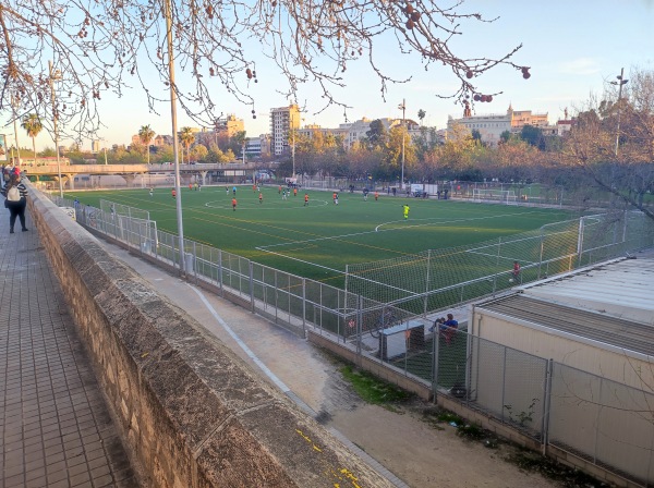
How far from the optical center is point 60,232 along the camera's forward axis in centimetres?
907

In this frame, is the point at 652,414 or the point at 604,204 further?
the point at 604,204

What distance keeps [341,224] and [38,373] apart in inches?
1419

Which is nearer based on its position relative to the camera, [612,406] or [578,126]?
[612,406]

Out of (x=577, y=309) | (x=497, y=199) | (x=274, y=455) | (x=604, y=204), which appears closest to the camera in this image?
(x=274, y=455)

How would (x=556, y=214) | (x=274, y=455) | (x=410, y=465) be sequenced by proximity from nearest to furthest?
(x=274, y=455) < (x=410, y=465) < (x=556, y=214)

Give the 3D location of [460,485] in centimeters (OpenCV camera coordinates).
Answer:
(213, 385, 833)

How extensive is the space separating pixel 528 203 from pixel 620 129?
32250 mm

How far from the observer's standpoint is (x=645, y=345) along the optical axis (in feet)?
31.4

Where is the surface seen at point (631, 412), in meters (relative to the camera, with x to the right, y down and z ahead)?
(4.83, 2.67, 8.27)

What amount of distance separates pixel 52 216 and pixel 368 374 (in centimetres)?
829

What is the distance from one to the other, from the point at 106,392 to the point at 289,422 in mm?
3345

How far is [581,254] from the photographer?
2255 cm

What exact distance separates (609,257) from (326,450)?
2536 cm

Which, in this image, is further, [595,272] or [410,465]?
[595,272]

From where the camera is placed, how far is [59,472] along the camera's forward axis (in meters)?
4.12

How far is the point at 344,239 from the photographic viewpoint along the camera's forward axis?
114 feet

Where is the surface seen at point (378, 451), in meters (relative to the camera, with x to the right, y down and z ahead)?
(0.92, 3.69, 9.29)

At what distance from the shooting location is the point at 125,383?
12.5 feet

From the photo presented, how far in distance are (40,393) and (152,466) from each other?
287 cm

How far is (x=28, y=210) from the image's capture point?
2358 centimetres

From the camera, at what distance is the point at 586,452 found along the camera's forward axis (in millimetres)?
8930

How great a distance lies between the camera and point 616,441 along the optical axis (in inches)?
336
